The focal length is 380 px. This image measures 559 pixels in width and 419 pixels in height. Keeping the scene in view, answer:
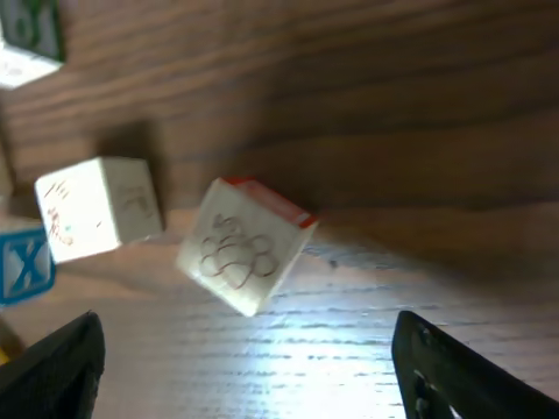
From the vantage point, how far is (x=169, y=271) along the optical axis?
0.15 metres

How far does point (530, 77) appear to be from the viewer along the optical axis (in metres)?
0.12

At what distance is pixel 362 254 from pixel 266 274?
0.126 feet

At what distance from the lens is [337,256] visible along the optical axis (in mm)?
131

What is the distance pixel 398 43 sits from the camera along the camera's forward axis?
0.12 meters

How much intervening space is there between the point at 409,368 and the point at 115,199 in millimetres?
99

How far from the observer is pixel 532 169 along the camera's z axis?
0.12 meters

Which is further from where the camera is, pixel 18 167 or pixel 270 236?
pixel 18 167

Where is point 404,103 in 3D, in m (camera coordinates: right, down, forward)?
(0.039, -0.034, 0.123)

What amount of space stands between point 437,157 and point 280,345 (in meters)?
0.08

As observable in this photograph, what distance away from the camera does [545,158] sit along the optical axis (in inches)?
4.54

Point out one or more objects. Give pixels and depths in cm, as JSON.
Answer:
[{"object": "red-trimmed block", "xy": [246, 243], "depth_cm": 10.8}]

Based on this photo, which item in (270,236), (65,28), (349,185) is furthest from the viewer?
(65,28)

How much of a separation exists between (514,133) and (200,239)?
9.7 centimetres

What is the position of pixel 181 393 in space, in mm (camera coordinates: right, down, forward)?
(-40, 75, 150)

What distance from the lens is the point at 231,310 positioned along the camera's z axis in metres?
0.14

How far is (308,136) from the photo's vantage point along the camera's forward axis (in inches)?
5.16

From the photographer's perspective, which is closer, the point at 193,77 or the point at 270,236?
the point at 270,236
